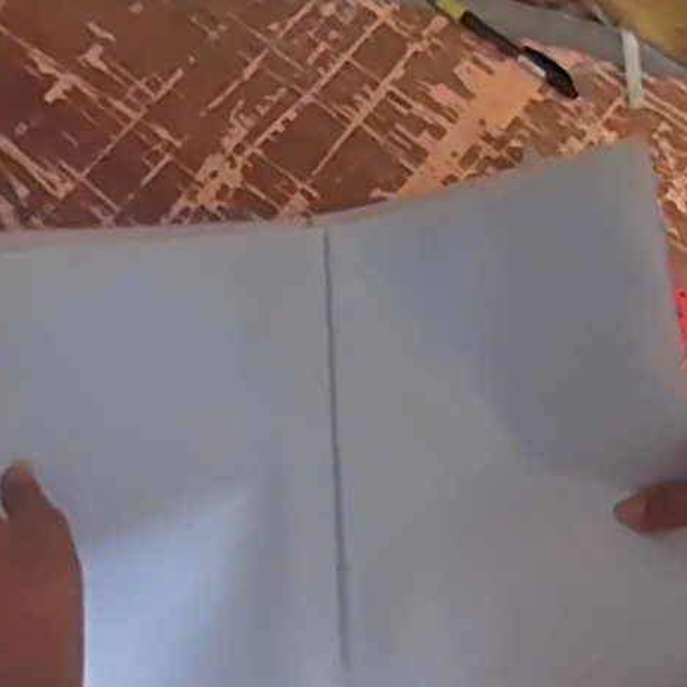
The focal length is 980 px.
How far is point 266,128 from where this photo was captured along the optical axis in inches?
28.32

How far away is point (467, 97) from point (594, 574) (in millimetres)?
352

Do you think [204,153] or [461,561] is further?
[204,153]

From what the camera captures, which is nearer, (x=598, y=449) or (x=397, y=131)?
(x=598, y=449)

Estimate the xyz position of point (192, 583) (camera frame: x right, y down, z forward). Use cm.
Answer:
(-9.4, 15.1, 61.8)

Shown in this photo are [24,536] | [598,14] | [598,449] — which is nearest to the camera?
[24,536]

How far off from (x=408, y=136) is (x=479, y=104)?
0.057m

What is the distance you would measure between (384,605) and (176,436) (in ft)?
0.559

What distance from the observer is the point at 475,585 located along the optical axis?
0.594 meters

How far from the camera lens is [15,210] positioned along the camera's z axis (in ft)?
2.345

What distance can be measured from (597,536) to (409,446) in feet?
0.421

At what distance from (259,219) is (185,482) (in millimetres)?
193

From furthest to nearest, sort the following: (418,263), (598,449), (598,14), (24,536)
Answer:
1. (598,14)
2. (418,263)
3. (598,449)
4. (24,536)

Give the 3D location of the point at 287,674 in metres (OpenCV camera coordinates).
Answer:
(-0.034, 0.205, 0.603)

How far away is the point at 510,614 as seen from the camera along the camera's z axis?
58.5cm

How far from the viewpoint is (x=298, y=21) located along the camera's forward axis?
738 millimetres

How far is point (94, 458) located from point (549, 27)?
1.442 feet

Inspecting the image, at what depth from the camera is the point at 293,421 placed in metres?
0.633

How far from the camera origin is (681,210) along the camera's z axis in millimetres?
682

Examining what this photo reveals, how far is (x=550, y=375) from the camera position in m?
0.576

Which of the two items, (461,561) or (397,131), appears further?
(397,131)

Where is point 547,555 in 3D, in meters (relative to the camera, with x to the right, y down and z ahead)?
(0.123, 0.128, 0.579)

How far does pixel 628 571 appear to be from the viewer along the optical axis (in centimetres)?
55.6
